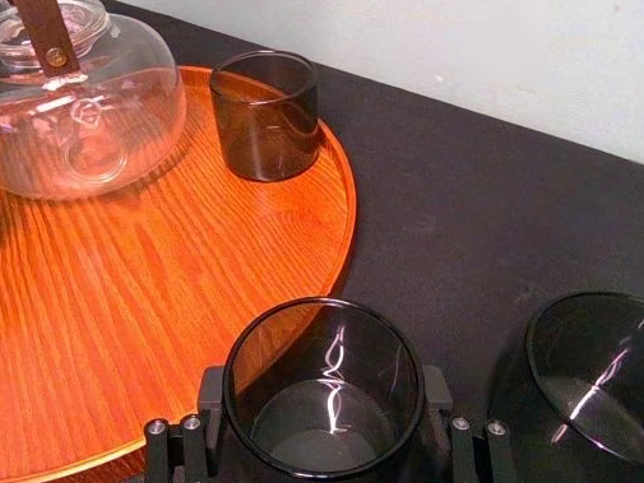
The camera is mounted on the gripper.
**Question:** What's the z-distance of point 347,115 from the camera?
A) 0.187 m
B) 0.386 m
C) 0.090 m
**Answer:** B

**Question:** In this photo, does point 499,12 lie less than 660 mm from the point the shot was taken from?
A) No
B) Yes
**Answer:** B

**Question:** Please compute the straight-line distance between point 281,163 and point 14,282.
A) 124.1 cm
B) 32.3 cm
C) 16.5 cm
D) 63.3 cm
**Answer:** C

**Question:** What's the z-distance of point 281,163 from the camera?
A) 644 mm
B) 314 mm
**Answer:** B

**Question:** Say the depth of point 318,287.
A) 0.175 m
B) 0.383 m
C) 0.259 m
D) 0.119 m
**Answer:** C

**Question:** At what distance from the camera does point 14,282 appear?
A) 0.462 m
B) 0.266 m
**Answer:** B

